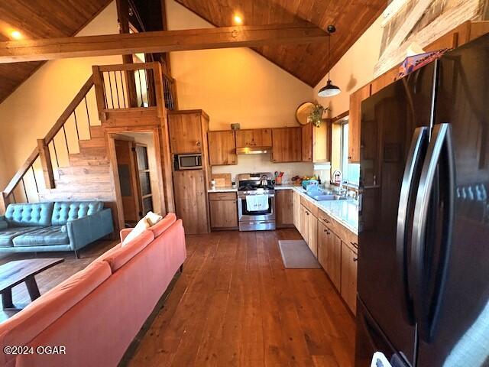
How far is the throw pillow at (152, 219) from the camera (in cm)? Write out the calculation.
Edge pixels: (148, 223), (161, 215)
Physical span ≈ 20.0 cm
Apparent span = √((161 − 148)² + (223 − 215)²) = 15 px
Focal length ≈ 210 px
Distance from the camera = focal length × physical span / apparent span = 210 × 20.0 / 15 = 280.0 cm
